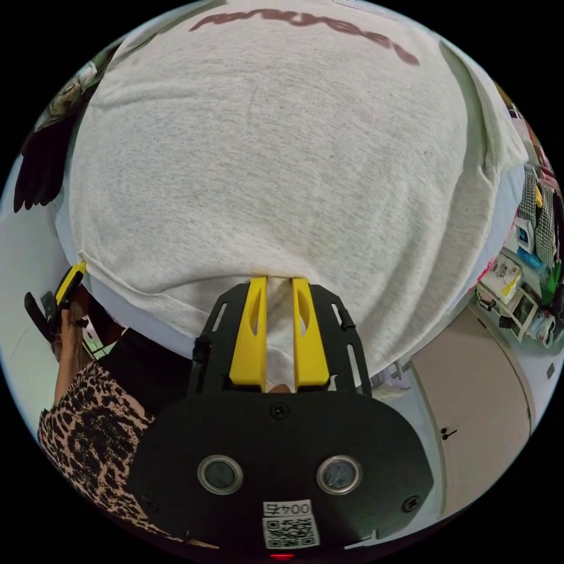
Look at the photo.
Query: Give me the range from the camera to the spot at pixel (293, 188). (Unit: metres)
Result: 0.208m.
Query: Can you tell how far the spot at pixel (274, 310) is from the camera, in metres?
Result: 0.323m.
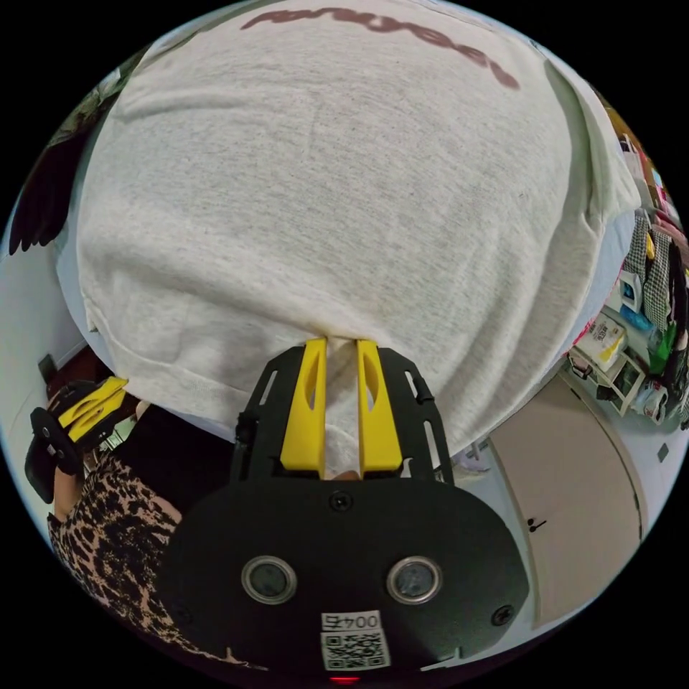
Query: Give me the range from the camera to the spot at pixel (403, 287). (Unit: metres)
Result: 0.238m.
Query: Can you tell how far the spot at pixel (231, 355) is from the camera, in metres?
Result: 0.284m.
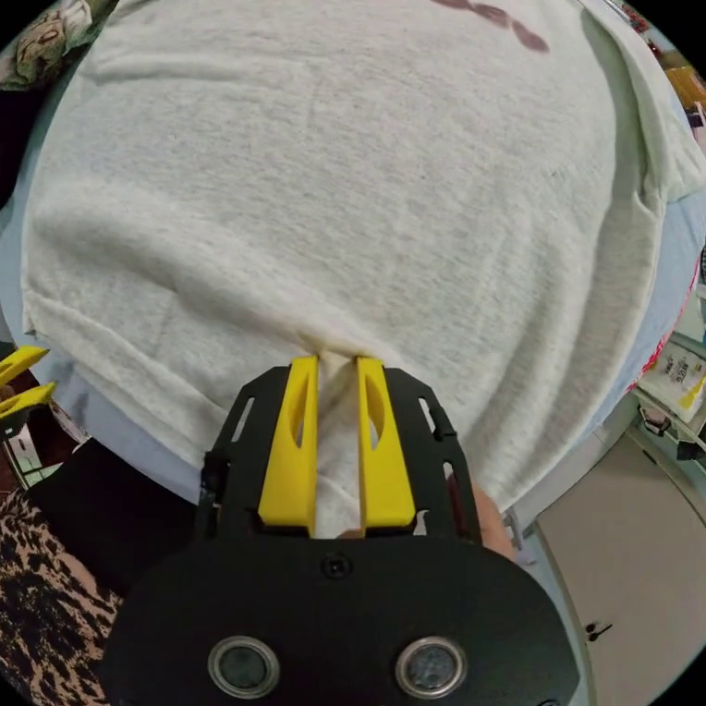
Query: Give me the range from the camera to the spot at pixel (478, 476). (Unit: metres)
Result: 0.277m.
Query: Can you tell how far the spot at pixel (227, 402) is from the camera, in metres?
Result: 0.293m.
